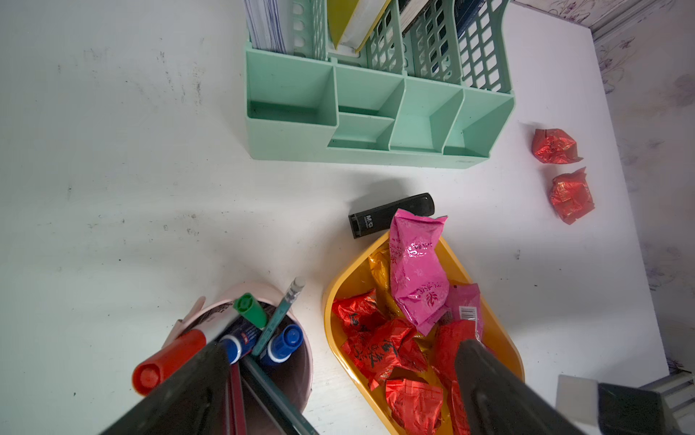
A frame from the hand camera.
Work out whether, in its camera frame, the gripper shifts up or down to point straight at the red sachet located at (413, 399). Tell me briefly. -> Down in the wrist-cam view.
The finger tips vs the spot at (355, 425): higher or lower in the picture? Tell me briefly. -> The finger tips are higher in the picture.
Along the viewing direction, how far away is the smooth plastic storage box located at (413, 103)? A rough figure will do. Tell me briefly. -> Looks like 0.31 m.
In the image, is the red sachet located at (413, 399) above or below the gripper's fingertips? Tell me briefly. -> The red sachet located at (413, 399) appears below the gripper's fingertips in the image.
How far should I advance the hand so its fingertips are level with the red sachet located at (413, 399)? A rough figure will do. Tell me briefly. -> 0.07 m from the fingertips.
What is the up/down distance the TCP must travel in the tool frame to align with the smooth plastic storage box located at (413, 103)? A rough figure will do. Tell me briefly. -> Looks like 0.07 m up.
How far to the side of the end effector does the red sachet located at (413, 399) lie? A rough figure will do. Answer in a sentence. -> It's 0.07 m right.
